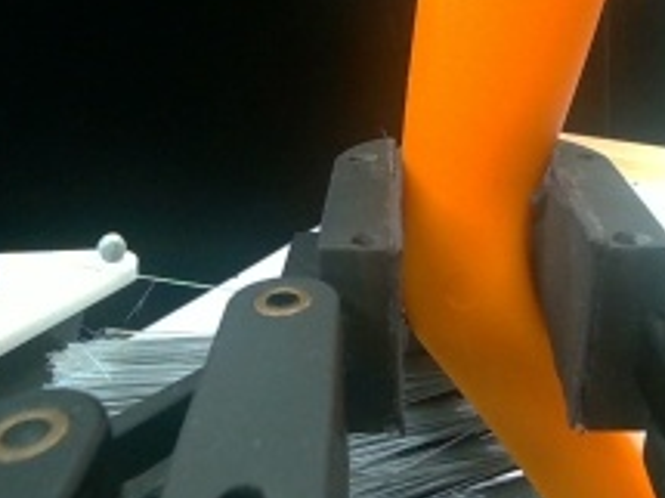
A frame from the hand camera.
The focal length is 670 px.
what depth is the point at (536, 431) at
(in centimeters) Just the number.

10.3

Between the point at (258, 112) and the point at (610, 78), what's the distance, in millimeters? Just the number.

756

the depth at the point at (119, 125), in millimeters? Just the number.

1069

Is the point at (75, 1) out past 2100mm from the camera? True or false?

False.

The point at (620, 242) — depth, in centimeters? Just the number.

7.5

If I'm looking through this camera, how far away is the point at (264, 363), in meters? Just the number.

0.066

